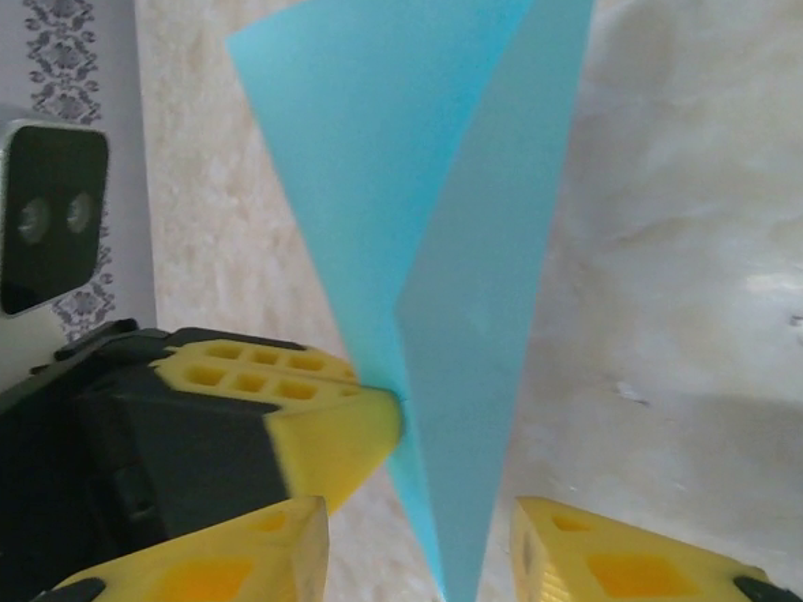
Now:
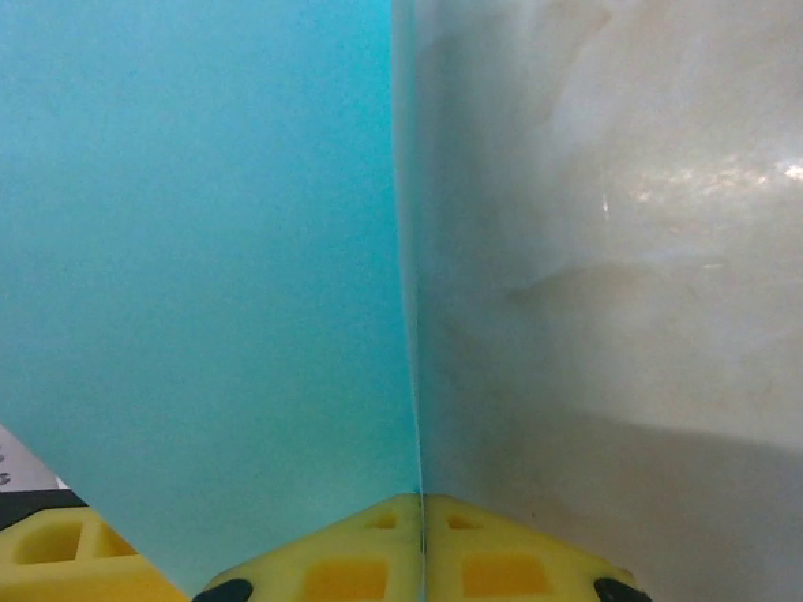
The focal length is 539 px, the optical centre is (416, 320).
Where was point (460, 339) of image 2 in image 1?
[585, 271]
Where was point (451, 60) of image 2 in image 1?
[596, 125]
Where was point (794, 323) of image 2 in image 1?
[754, 236]
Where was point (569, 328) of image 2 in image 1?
[649, 254]
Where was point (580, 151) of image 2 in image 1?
[660, 166]
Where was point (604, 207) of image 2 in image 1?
[670, 192]
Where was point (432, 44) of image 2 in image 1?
[587, 117]
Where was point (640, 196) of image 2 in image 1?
[687, 185]
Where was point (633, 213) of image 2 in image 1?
[684, 193]
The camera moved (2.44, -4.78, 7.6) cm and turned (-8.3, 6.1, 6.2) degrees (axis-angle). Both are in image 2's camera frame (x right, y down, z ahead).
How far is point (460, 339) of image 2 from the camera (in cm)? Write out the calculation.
Same point in image 1: (585, 271)
Lens distortion: small
Corrected for the turn = (585, 271) rotated by (8.3, -6.1, -6.2) degrees = (517, 178)
Disparity in y = 178 − 339 = -161 px
Pixels from centre = 178 − 320 = -142 px
Depth = (focal length × move down − pixels from centre × move ahead) / disparity = (539 × (-4.78) − (-142) × 7.6) / (-161) = (-2576.42 − (-1079.2)) / (-161) = -1497.22 / (-161) = 9.3 cm
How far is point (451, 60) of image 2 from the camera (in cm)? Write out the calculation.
Same point in image 1: (596, 125)
Lens distortion: small
Corrected for the turn = (596, 125) rotated by (8.3, -6.1, -6.2) degrees = (517, 22)
Disparity in x = 517 − 451 = 66 px
Pixels from centre = 517 − 416 = 101 px
Depth = (focal length × move right − pixels from centre × move ahead) / disparity = (539 × 2.44 − 101 × 7.6) / 66 = (1315.16 − 767.6) / 66 = 547.56 / 66 = 8.3 cm
